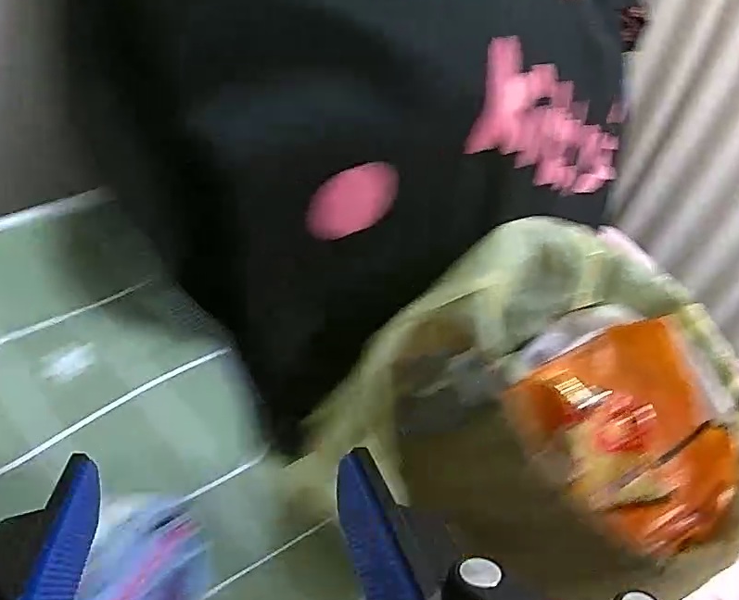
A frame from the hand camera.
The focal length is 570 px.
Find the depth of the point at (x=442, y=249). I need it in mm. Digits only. 325
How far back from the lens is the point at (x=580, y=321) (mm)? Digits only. 321
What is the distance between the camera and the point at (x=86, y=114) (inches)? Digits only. 7.6
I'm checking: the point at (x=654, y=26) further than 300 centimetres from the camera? No.
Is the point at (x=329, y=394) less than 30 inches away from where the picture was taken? Yes.
